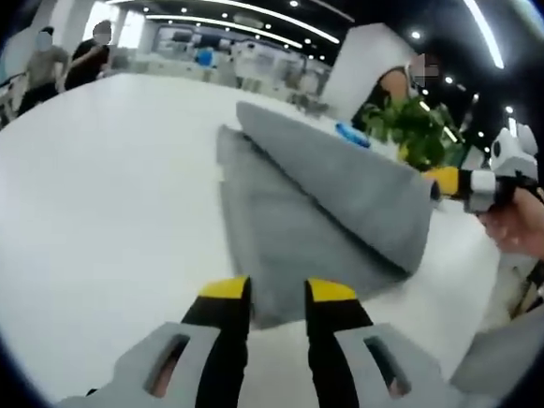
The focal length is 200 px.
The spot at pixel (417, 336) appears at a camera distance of 13 centimetres.
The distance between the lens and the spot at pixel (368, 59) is 244 centimetres.
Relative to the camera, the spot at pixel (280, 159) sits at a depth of 27 centimetres.
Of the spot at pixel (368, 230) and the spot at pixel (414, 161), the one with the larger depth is the spot at pixel (414, 161).
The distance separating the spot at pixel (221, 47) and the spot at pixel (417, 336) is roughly 553 centimetres.
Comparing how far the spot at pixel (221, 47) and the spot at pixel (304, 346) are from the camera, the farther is the spot at pixel (221, 47).
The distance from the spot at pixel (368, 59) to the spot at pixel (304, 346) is 384 centimetres.
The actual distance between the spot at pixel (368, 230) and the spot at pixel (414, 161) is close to 49 centimetres.
